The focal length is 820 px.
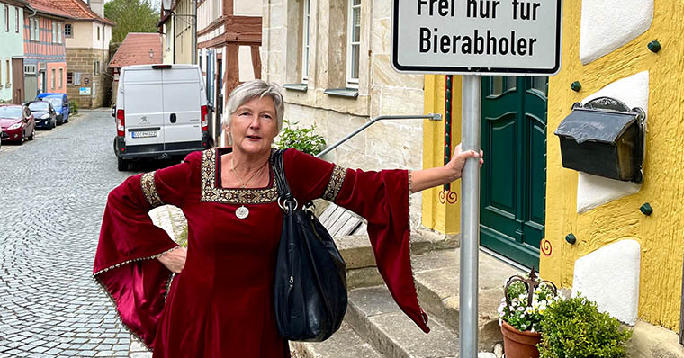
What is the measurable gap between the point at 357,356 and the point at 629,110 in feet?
7.03

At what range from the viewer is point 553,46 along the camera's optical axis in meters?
2.37

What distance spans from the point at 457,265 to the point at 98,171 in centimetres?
1380

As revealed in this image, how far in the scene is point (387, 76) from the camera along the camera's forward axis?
720 centimetres

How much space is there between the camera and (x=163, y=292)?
3.23m

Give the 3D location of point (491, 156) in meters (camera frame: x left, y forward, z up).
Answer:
(-1.05, 5.71, 0.15)

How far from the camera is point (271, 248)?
2986 millimetres

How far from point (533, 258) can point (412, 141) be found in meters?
1.86

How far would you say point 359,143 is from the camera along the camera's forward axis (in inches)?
325

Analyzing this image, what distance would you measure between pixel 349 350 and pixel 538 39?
294 cm

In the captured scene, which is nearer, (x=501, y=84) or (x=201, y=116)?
(x=501, y=84)

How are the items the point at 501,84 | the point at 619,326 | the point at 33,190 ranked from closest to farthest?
the point at 619,326, the point at 501,84, the point at 33,190

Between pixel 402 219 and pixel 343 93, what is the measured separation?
5.85m

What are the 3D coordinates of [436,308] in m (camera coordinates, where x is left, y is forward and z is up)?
(-0.56, 4.86, -0.77)

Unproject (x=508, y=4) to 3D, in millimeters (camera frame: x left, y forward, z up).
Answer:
(-469, 2301, 492)

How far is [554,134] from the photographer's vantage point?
4.05 meters

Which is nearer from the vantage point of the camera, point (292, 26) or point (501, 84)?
point (501, 84)

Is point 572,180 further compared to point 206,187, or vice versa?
point 572,180

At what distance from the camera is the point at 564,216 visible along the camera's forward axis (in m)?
4.11

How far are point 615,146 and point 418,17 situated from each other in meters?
1.60

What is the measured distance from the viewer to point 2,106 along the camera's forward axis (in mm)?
27289

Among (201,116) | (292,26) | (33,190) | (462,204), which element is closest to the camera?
(462,204)

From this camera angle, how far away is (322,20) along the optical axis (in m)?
9.59
